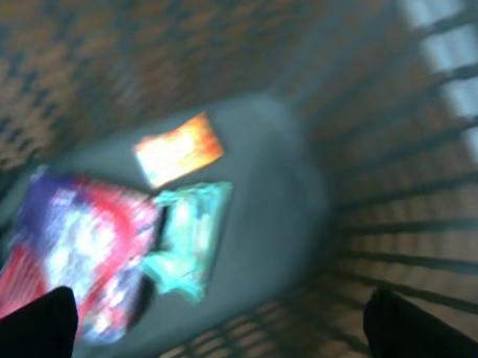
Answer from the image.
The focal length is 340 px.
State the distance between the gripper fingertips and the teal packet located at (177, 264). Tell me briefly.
Close to 273 mm.
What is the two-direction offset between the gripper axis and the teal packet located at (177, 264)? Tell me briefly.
Shift 45 mm left and 160 mm down.
